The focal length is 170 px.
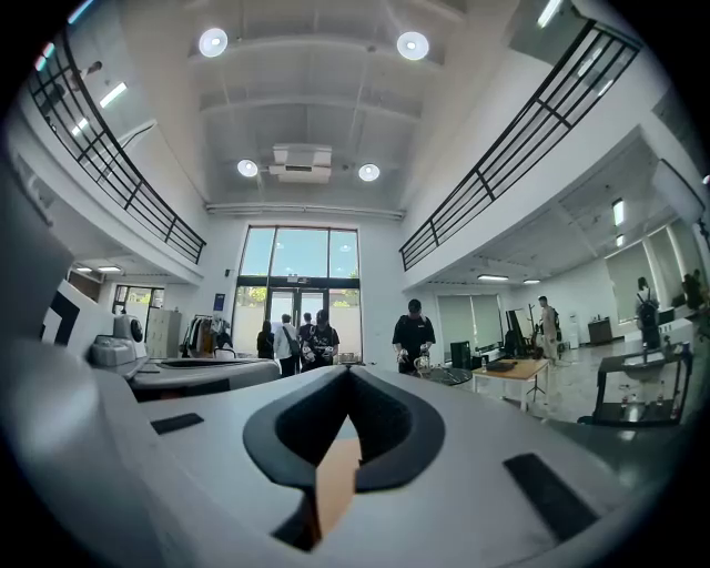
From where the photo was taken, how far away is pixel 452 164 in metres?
2.275

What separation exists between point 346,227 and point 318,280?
1626 mm

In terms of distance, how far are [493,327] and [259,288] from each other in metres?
6.624

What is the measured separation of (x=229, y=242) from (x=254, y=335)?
7.838ft

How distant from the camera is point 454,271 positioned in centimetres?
316.4

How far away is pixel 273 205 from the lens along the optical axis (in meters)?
3.649

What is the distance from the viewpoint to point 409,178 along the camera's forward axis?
11.430ft

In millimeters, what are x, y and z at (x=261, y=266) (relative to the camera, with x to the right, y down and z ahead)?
(-2207, -388, 3752)

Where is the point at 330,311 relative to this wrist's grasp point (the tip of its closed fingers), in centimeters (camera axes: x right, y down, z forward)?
(-49.9, 59.9, 365.3)

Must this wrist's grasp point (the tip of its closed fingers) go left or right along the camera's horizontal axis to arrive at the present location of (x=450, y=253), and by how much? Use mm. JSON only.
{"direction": "right", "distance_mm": 1524}

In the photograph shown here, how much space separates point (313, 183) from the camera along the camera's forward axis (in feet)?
13.534

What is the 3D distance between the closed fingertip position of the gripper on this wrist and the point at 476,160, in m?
3.076

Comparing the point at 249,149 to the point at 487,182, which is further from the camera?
the point at 249,149

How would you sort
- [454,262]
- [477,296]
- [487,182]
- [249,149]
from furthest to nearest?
[477,296]
[249,149]
[454,262]
[487,182]

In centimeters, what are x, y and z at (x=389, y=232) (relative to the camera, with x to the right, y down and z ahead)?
(102.3, -136.5, 435.0)

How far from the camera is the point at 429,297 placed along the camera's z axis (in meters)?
3.980

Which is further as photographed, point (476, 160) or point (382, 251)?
point (382, 251)

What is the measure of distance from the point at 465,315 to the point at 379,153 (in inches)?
187.28

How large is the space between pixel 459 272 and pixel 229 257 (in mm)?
5289

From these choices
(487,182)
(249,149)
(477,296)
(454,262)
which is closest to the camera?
(487,182)

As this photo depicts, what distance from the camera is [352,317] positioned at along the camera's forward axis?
3782 millimetres

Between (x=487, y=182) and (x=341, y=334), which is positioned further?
(x=341, y=334)

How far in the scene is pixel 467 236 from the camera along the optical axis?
198.2 centimetres

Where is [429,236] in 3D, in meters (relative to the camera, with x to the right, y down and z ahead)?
(1.513, -0.895, 3.014)

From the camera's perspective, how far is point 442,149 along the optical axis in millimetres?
2392

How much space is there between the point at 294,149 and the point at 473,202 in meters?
3.296

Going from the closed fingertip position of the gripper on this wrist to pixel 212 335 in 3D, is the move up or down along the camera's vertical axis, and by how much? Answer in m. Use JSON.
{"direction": "down", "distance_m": 0.988}
